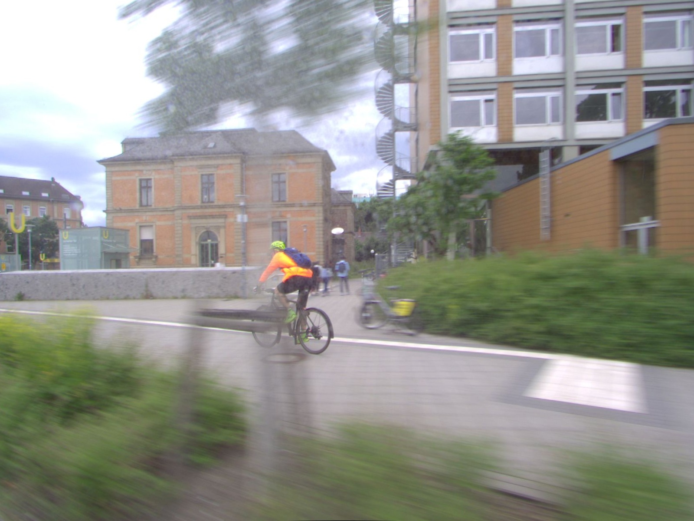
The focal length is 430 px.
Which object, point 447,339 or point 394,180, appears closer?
point 447,339

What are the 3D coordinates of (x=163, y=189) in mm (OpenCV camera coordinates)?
(-16584, -6168, 38267)

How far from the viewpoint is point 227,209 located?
3685cm

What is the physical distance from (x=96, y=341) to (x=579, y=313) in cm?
644

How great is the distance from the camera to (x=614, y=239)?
14.5 m

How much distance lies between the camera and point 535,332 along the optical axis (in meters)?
6.57

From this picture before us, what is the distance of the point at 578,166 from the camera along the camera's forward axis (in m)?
16.4

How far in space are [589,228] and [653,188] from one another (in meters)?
2.25

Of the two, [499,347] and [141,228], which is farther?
[141,228]

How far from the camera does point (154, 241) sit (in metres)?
38.1

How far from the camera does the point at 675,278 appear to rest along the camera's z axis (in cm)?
614

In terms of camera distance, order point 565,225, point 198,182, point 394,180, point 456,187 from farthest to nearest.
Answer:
1. point 198,182
2. point 394,180
3. point 565,225
4. point 456,187

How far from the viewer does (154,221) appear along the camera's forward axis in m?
38.3

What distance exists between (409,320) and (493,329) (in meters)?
1.52

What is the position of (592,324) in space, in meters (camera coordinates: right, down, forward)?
(3.51, 0.88, 6.14)

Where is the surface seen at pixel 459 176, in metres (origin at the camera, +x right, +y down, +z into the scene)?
(3.10, -2.23, 11.91)

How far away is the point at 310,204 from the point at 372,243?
43976 millimetres

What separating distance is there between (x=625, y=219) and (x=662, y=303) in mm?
10164

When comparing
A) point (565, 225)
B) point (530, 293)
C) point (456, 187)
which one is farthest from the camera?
point (565, 225)

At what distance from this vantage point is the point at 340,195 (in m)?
68.2

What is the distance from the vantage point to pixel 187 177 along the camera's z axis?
1468 inches

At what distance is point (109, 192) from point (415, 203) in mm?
31241

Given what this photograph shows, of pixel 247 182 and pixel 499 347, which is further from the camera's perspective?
pixel 247 182
